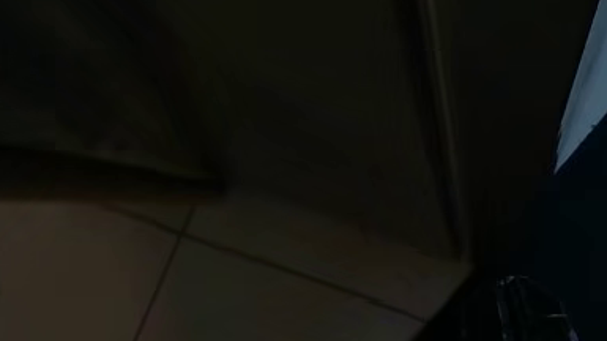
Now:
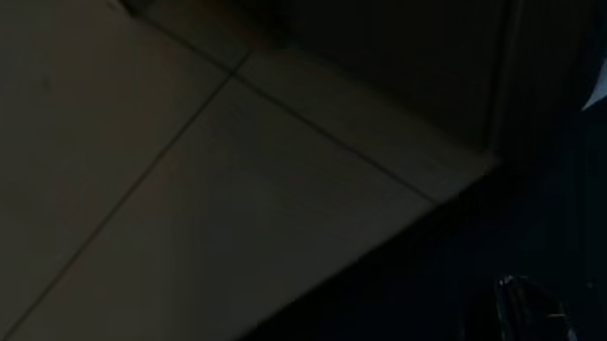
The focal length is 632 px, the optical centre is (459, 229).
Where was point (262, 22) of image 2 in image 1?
[197, 180]
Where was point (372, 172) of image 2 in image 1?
[353, 303]
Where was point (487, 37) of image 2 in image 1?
[434, 205]
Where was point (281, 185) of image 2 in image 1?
[265, 340]
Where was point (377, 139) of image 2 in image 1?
[349, 266]
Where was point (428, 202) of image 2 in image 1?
[417, 321]
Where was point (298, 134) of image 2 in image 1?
[268, 282]
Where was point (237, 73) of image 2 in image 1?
[187, 232]
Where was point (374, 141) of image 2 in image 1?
[346, 269]
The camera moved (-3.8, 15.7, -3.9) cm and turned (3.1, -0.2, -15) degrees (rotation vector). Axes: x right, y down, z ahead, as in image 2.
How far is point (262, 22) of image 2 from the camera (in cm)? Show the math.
Match in image 1: (197, 180)
Lens distortion: small
Without the rotation = (197, 180) rotated by (-3.1, 0.2, 15) degrees = (218, 149)
Shift in y = 149 - 22 = 127 px
Pixels from centre = 149 - 229 = -80 px
Depth = (focal length · move down - pixels from centre · move ahead) / shift = (632 · 15.7 - (-80) · (-3.9)) / 127 = (9922.4 - 312) / 127 = 9610.4 / 127 = 75.7 cm
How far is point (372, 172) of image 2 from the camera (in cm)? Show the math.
Match in image 1: (353, 303)
Lens distortion: small
Without the rotation = (353, 303) rotated by (-3.1, 0.2, 15) degrees = (334, 307)
Shift in y = 307 - 172 = 135 px
Pixels from centre = 307 - 229 = 78 px
Depth = (focal length · move down - pixels from centre · move ahead) / shift = (632 · 15.7 - 78 · (-3.9)) / 135 = (9922.4 - (-304.2)) / 135 = 10226.6 / 135 = 75.8 cm
